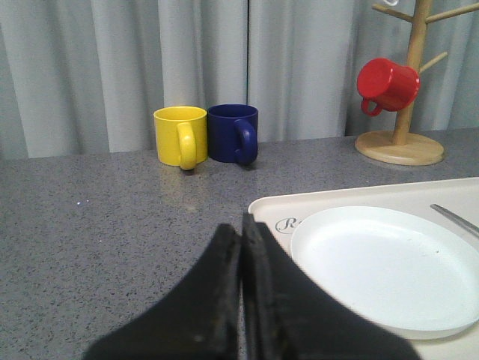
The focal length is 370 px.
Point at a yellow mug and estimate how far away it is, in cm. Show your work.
Pixel: (180, 125)
Endpoints: (156, 138), (206, 137)
Span in pixels = √((206 − 156)² + (138 − 137)²) = 50 px
Physical span ≈ 8.3 cm
Depth = focal length × physical span ÷ span in pixels = 370 × 8.3 ÷ 50 = 61.4 cm
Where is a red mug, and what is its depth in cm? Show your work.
Pixel: (388, 84)
Endpoints: (383, 57), (393, 111)
Span in pixels = √((393 − 383)² + (111 − 57)²) = 55 px
Physical span ≈ 8.9 cm
Depth = focal length × physical span ÷ span in pixels = 370 × 8.9 ÷ 55 = 59.9 cm
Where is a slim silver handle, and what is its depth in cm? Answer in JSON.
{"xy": [456, 219], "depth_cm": 45.5}
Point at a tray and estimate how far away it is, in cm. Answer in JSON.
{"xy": [281, 213], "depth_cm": 47.4}
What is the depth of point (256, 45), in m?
0.64
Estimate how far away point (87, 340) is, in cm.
29.9
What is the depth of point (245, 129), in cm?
57.7
